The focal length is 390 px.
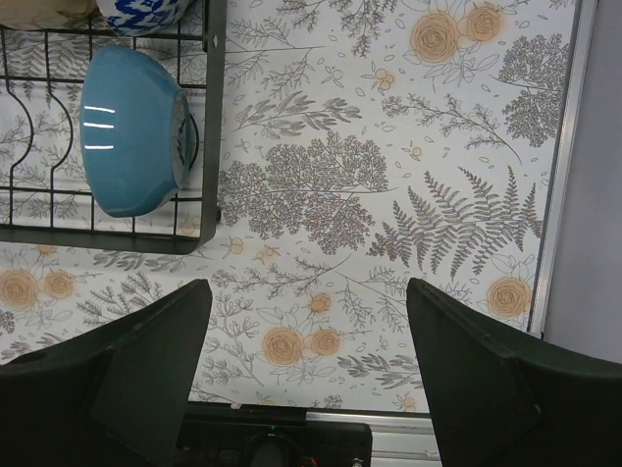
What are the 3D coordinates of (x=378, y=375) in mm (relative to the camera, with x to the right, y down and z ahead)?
(65, 137, 371)

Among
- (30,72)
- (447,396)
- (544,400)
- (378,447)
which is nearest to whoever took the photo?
(544,400)

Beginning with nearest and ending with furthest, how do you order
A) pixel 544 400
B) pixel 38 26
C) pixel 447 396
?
pixel 544 400
pixel 447 396
pixel 38 26

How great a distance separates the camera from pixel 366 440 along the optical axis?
0.379 m

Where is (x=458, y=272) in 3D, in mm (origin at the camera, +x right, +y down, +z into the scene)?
(135, 35, 352)

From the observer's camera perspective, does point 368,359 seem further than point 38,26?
Yes

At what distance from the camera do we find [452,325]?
0.101 m

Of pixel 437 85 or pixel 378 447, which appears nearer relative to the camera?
pixel 437 85

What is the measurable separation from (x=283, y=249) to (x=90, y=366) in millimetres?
284

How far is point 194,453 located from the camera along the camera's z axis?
0.388 metres

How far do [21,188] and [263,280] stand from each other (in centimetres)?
23.3

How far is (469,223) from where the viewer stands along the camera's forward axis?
344 mm

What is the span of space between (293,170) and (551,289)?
0.871ft

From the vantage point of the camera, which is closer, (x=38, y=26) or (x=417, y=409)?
(x=38, y=26)

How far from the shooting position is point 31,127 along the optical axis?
33.7 cm

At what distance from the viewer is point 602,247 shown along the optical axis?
1.044 ft

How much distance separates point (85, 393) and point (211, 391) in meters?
0.342

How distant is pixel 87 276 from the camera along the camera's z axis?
0.361 metres

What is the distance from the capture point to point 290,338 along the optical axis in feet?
1.205

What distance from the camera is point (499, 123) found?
0.329 meters

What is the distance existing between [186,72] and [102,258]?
187 millimetres

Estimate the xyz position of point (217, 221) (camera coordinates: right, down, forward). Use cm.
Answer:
(-8.5, -1.1, 34.9)

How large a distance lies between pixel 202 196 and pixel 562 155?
30.5 cm
